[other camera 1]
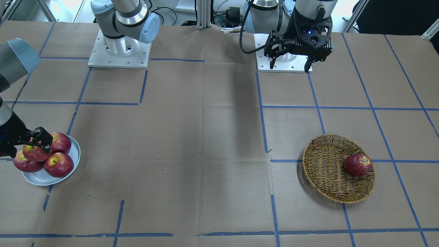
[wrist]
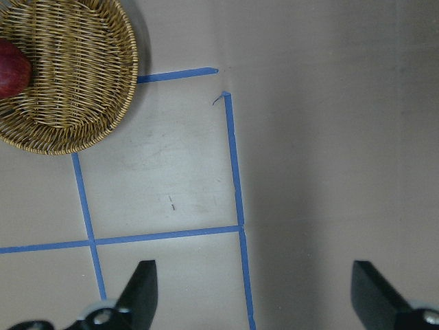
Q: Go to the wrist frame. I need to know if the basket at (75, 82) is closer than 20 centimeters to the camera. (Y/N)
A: N
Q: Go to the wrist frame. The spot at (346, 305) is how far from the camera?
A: ~51.1 centimeters
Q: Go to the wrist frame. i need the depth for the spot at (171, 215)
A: ~48.6 centimeters
